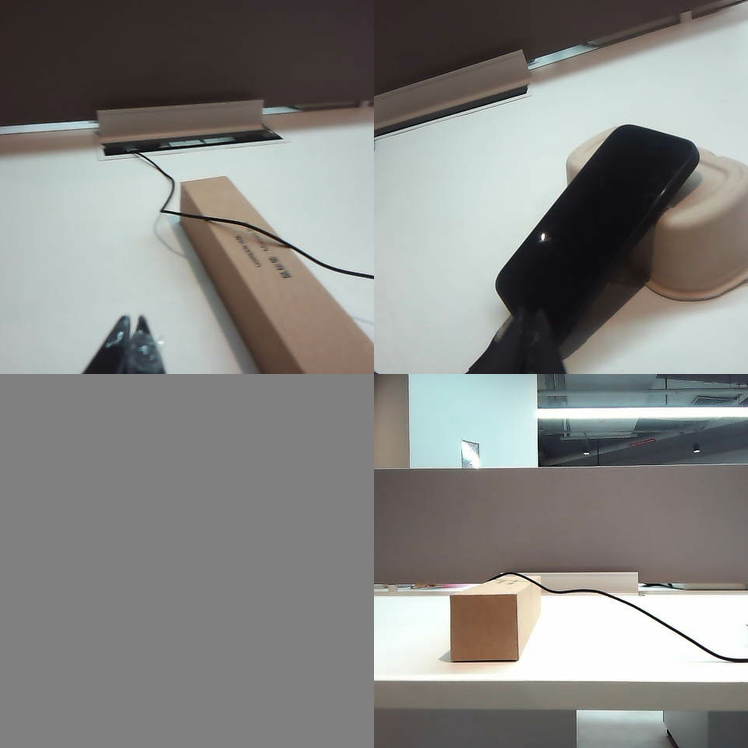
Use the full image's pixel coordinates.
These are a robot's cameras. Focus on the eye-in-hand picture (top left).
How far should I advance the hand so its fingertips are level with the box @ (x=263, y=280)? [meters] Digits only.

0.175

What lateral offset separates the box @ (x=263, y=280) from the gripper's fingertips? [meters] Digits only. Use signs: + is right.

0.093

